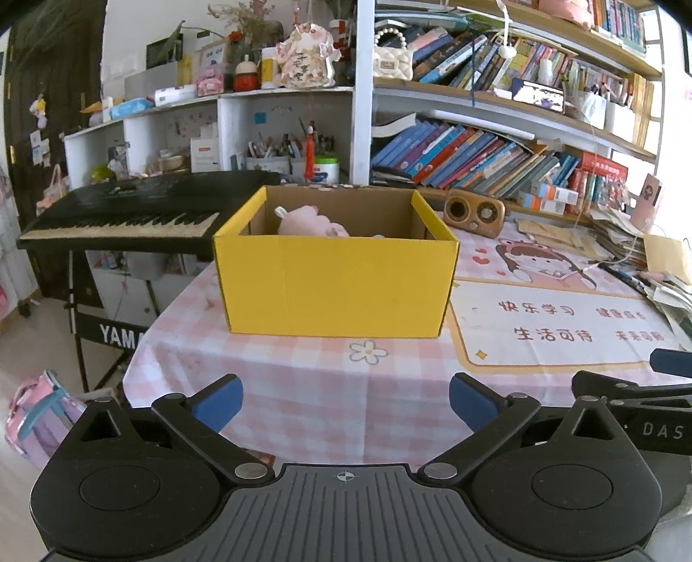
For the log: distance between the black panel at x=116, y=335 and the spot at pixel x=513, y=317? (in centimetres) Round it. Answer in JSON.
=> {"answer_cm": 115}
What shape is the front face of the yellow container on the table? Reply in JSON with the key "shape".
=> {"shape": "rectangle"}
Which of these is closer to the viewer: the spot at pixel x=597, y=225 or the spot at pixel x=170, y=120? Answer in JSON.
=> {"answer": "spot at pixel x=597, y=225"}
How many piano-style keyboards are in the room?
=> There is one keyboard.
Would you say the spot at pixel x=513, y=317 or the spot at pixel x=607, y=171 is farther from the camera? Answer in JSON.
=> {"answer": "spot at pixel x=607, y=171"}
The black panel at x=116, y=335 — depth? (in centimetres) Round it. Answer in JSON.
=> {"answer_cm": 91}
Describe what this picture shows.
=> A robot gripper faces a table with a pink checked cloth and an open yellow box holding a pink soft toy, with an electronic keyboard to the left and shelves full of books behind.
